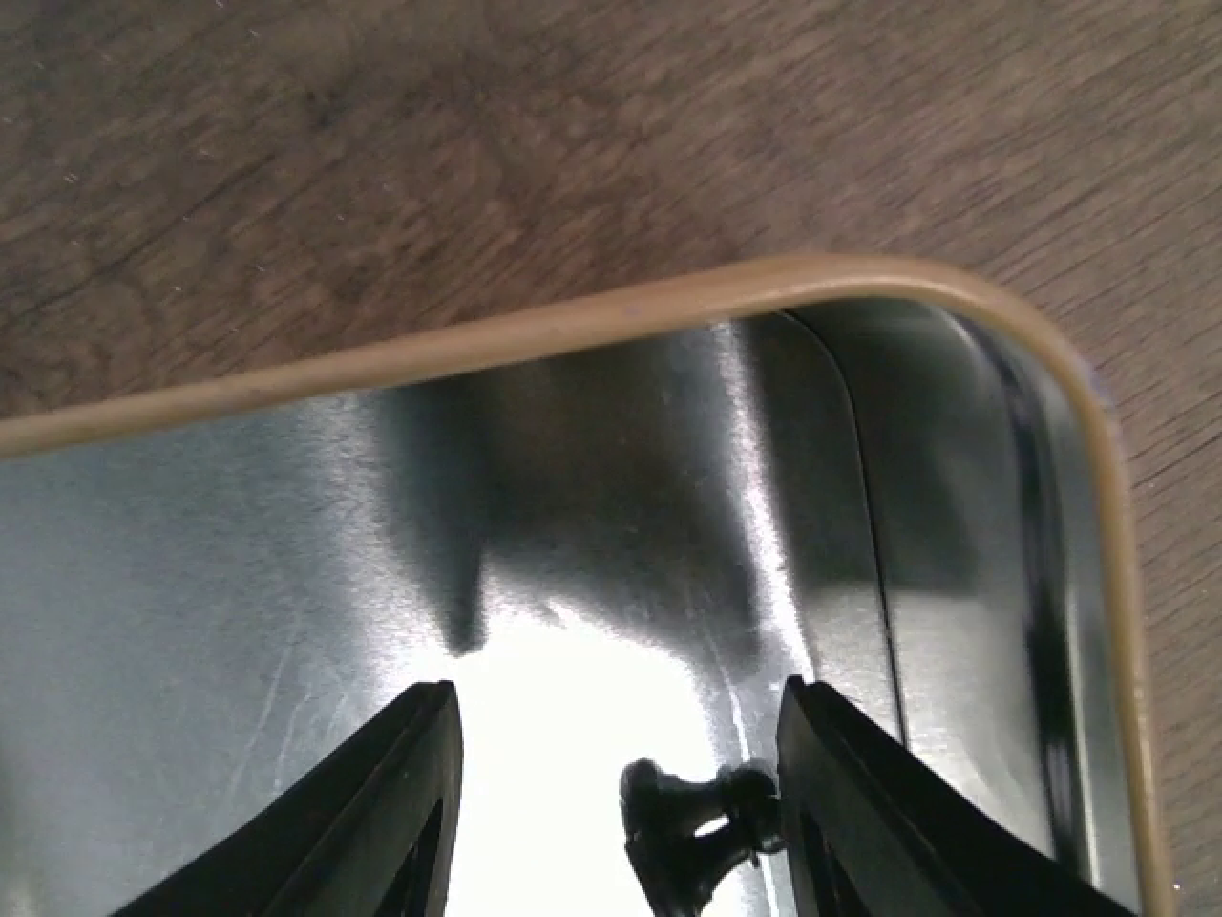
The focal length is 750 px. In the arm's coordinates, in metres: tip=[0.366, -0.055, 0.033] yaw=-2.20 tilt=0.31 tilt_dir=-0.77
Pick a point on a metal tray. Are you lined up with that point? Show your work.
Metal tray: at (854, 491)
Spot straight below the gripper: (614, 671)
Gap right in the picture ≈ 0.034 m
Gap up in the picture ≈ 0.028 m
Picture right, in the arm's axes = (cos(yaw), sin(yaw)) = (cos(-2.20), sin(-2.20)) = (-0.589, -0.808)
Picture up, in the arm's axes = (-sin(yaw), cos(yaw)) = (0.808, -0.589)
Move = gap right · picture right + gap up · picture up = 0.034 · (-0.589, -0.808) + 0.028 · (0.808, -0.589) = (0.003, -0.044) m
Goal = tip + move = (0.366, -0.055) + (0.003, -0.044) = (0.369, -0.099) m
Distance to move = √(0.003² + (-0.044)²) = 0.044 m
Lined up (within 0.02 m)? 0.044 ≥ 0.02, so no
